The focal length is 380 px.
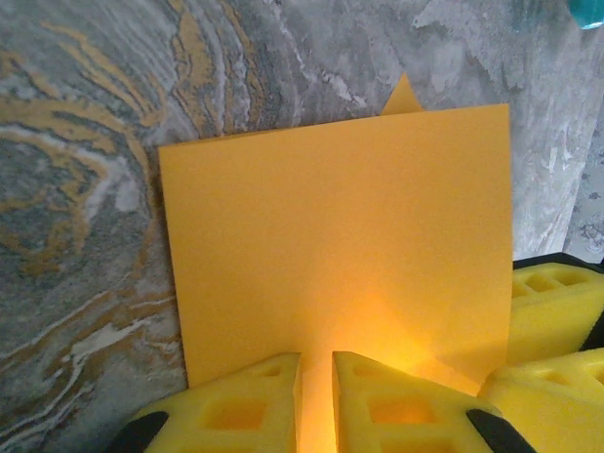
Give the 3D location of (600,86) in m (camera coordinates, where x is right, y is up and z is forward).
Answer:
(0.319, 0.150, 0.400)

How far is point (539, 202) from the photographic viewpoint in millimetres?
300

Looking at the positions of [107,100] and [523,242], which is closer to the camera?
[107,100]

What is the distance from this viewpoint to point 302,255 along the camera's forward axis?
0.081 meters

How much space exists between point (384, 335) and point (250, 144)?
6.3 cm

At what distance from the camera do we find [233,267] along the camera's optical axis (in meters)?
0.071

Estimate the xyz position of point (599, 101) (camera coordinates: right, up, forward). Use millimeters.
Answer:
(337, 142, 423)

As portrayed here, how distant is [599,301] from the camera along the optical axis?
0.121 metres

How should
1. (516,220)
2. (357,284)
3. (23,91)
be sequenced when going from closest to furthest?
(23,91), (357,284), (516,220)

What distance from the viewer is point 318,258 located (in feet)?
0.278

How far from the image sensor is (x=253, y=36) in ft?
0.210

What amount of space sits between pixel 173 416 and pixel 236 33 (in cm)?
6.3

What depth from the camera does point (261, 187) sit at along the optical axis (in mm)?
70

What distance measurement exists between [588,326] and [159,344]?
13.4 centimetres

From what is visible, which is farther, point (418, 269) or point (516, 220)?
point (516, 220)

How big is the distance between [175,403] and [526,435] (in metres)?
0.080

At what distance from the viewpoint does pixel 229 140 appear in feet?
0.209

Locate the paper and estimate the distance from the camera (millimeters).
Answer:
[334, 238], 86 millimeters
